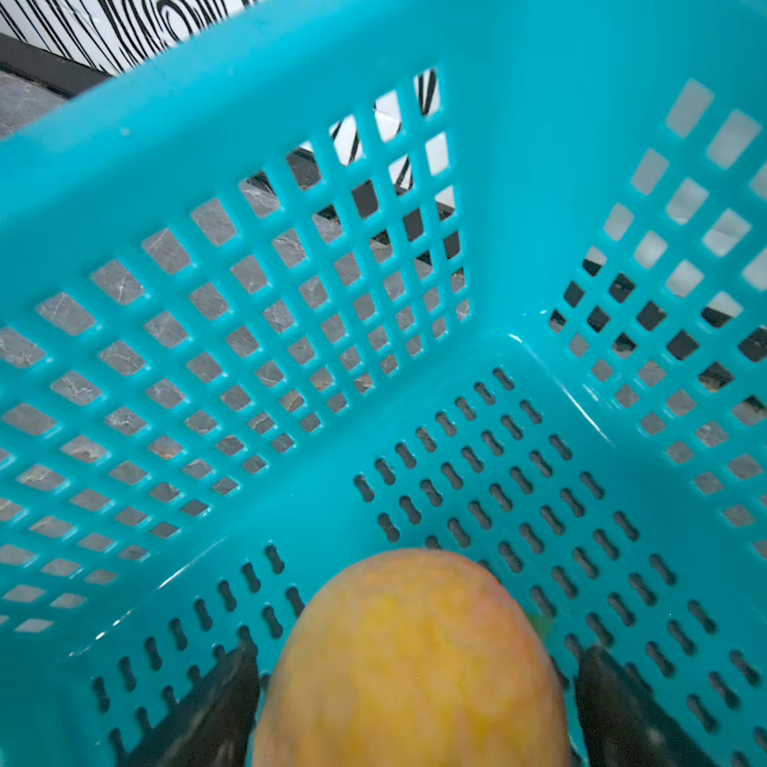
depth of the orange-yellow peach located at (x=413, y=665): 3.0 inches
